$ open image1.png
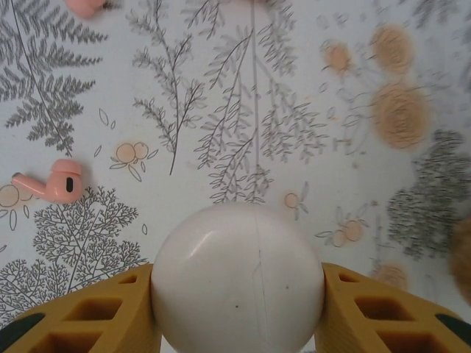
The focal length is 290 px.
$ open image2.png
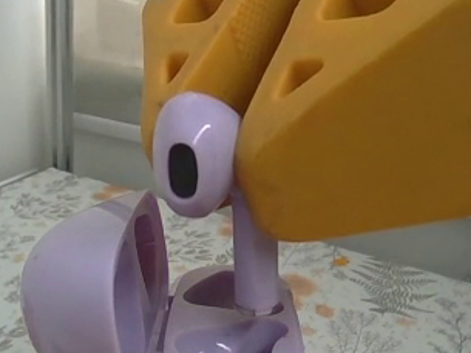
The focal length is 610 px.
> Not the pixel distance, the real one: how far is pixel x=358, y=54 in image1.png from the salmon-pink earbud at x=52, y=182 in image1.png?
Close to 0.183 m.
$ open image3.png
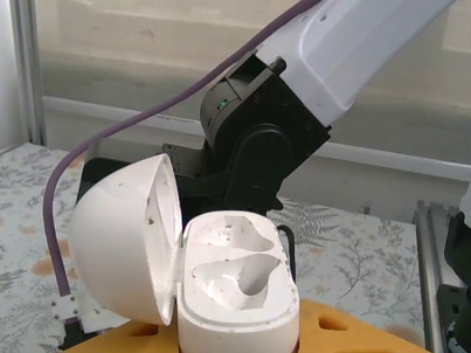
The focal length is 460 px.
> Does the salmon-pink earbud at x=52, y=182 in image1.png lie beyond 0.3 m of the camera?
Nope
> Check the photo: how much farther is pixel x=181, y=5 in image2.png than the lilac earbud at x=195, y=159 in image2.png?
Roughly 0.030 m.
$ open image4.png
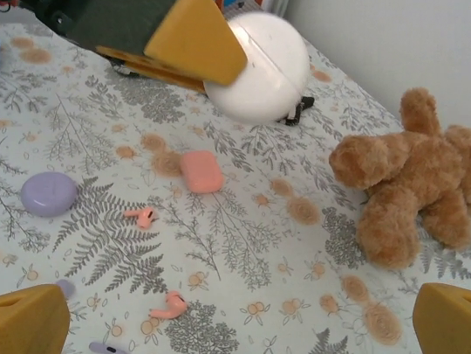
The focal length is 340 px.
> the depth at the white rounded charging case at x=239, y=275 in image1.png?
About 0.073 m from the camera.
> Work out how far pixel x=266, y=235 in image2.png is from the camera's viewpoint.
About 0.080 m.
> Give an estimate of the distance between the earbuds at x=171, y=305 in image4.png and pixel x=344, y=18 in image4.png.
The distance is about 0.714 m.
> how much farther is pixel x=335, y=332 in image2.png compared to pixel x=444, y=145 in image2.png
It's 0.524 m deeper.
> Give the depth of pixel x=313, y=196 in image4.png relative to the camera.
Somewhere near 0.445 m.
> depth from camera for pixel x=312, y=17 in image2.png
I'd estimate 0.078 m.
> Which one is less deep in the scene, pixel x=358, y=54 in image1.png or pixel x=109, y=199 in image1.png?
Pixel x=109, y=199 in image1.png is nearer the lens.
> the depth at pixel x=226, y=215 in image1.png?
Somewhere near 0.077 m.
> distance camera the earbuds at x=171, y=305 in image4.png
Estimated at 0.298 m.
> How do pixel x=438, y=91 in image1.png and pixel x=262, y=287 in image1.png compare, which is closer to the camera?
Pixel x=262, y=287 in image1.png is in front.
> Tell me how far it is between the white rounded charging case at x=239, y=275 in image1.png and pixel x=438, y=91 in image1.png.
That's roughly 0.189 m.
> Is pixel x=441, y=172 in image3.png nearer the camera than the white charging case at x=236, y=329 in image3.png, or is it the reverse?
The white charging case at x=236, y=329 in image3.png is the nearer one.
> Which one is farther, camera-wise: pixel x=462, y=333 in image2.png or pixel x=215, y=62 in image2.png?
Pixel x=462, y=333 in image2.png is the farther one.
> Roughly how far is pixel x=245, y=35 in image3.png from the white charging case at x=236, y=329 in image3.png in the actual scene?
It's about 0.761 m.
